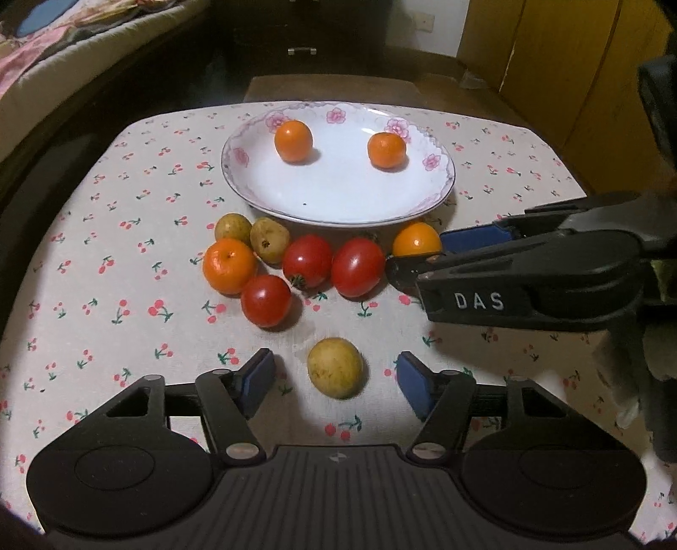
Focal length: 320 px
Which side of the image has the smooth orange at pixel (229, 264) in it, right or left? Return JSON.

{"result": "left"}

With a horizontal ruler's zero at the left edge of the photo, which has the smaller reading, the yellowish fruit at pixel (334, 361) or the smooth orange at pixel (229, 264)? Return JSON.

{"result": "the smooth orange"}

